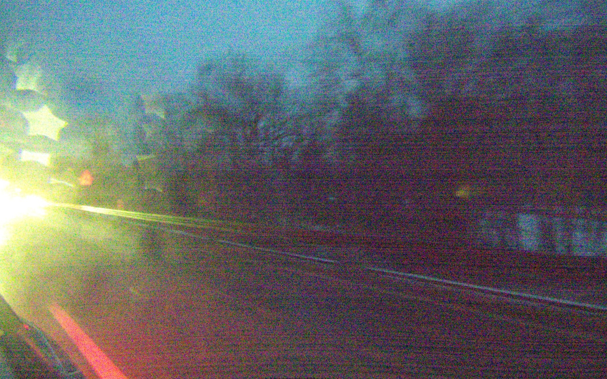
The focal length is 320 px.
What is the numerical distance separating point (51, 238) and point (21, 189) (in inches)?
3049

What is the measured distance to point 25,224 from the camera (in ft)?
52.6

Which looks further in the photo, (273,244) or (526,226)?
(273,244)

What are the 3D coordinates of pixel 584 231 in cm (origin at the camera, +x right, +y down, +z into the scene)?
(3427, 501, 3790)

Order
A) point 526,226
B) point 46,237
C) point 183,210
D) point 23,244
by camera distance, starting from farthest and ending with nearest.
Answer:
point 183,210 > point 526,226 > point 46,237 > point 23,244

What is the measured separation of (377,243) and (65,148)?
23.1m

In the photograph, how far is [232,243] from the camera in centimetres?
2461

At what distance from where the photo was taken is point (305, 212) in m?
30.5

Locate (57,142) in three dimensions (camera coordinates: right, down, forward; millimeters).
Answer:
(-16967, -3150, 22181)

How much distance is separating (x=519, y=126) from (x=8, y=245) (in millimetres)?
37414

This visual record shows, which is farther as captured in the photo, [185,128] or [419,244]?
[185,128]

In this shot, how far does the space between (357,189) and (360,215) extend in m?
4.62

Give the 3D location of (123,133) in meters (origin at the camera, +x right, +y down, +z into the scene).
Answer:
(-43.55, -13.39, 78.39)

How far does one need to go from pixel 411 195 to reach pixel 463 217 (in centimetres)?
634

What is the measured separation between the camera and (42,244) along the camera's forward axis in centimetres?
986

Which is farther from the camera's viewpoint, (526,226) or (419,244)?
(419,244)

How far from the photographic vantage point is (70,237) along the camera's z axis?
11.5 meters

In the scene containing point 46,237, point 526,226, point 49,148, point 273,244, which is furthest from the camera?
point 273,244

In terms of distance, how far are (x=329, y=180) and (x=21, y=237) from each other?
27.1 metres

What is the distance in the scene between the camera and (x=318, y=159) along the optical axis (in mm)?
39735

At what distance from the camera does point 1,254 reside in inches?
314

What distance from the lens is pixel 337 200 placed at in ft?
108

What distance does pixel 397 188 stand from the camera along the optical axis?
27126 mm
